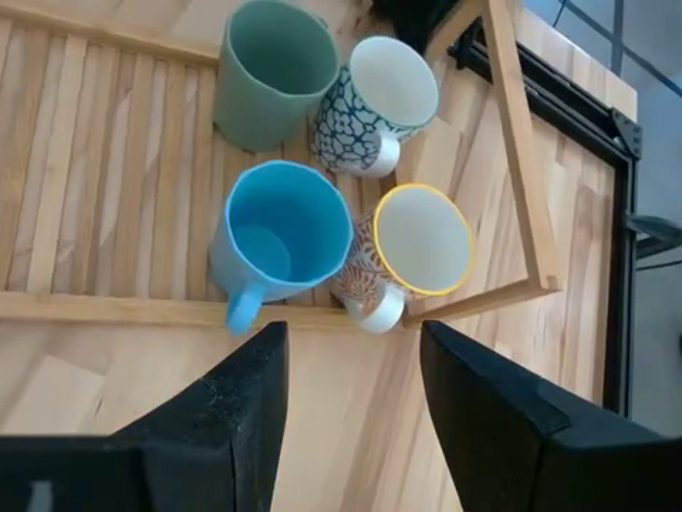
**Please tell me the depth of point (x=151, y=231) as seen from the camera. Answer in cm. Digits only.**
35.0

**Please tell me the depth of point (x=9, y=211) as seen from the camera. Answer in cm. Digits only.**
30.8

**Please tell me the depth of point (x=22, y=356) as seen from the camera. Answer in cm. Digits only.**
28.9

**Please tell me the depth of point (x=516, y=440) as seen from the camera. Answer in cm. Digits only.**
6.7

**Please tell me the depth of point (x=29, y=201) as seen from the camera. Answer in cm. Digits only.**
31.6

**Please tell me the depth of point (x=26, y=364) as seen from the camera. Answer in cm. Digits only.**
28.8

